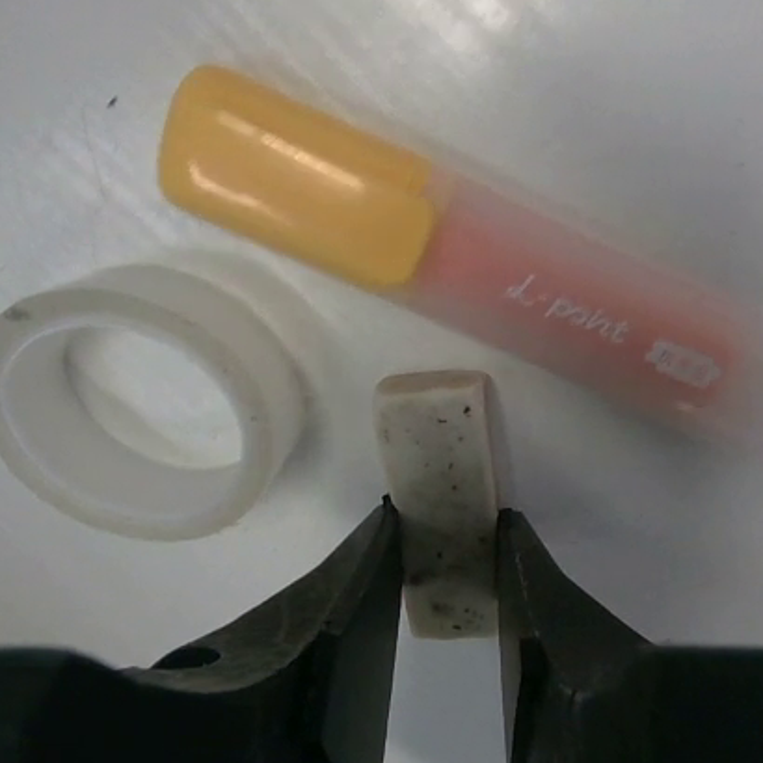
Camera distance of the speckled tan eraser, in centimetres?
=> 13.3
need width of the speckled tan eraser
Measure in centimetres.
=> 1.9
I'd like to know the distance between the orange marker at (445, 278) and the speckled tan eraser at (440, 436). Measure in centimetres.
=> 2.9
